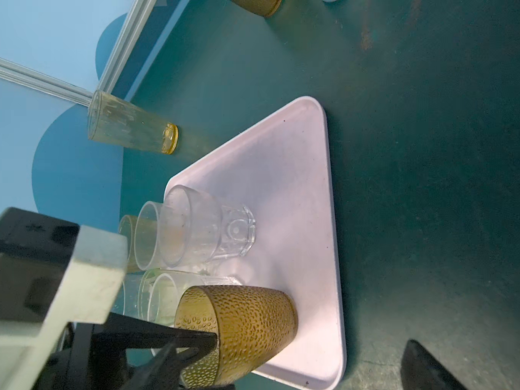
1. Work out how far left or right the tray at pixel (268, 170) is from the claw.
Left by 16 mm
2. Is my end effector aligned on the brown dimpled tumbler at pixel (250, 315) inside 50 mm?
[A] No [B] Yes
[A]
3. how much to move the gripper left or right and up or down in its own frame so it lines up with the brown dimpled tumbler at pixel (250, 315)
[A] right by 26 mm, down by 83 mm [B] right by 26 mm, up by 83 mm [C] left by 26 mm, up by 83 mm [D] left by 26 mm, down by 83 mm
[D]
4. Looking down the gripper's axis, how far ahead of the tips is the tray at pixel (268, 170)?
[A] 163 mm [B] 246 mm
[B]
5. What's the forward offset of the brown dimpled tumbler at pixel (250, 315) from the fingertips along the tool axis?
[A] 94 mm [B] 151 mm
[A]
